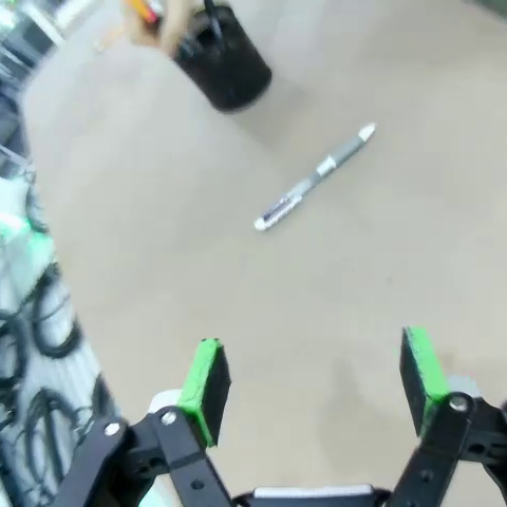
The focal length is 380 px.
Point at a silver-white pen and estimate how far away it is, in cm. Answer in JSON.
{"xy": [343, 153], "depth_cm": 33.7}
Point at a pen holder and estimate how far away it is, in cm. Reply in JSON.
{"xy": [217, 53], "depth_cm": 31.6}
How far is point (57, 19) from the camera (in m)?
1.259
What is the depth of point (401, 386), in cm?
27.8
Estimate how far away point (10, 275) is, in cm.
68.2
